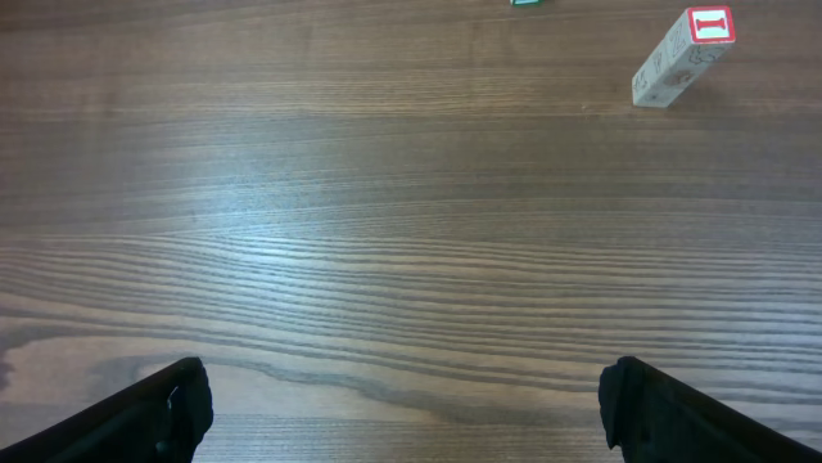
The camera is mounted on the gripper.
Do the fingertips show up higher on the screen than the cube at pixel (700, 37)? no
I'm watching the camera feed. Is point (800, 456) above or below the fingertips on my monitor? below
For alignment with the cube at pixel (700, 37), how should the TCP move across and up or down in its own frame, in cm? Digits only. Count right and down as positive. [20.3, -6.7]
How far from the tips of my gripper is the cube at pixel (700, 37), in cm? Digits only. 33.0
